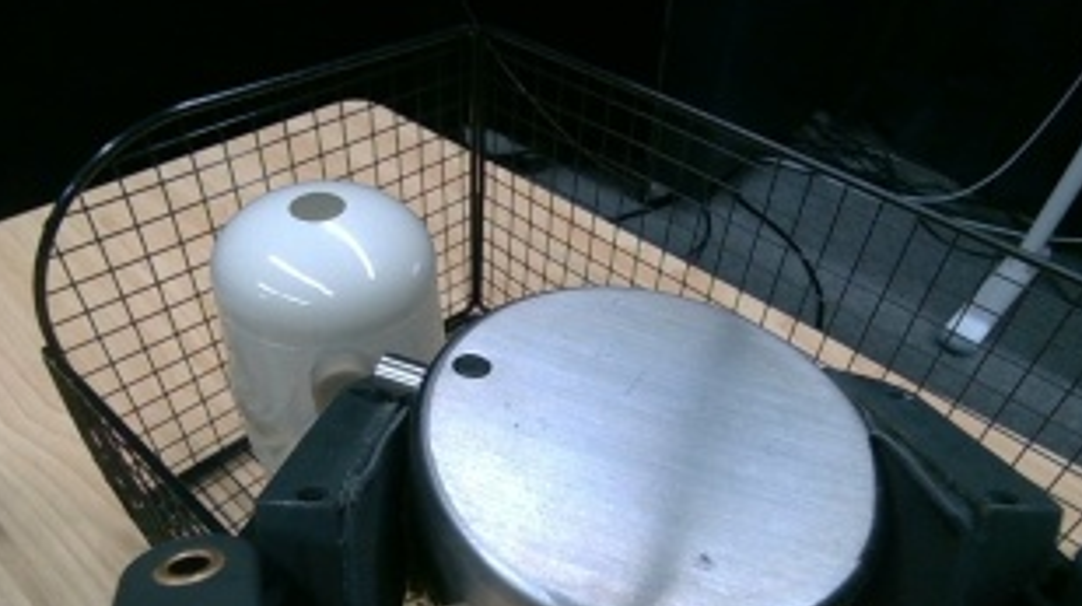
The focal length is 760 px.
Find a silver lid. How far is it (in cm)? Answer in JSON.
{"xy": [649, 485], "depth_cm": 6.9}
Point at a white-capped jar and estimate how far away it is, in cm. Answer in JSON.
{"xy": [323, 250], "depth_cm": 18.3}
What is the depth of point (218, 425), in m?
0.365
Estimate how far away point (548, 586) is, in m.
0.062
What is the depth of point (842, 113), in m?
2.024
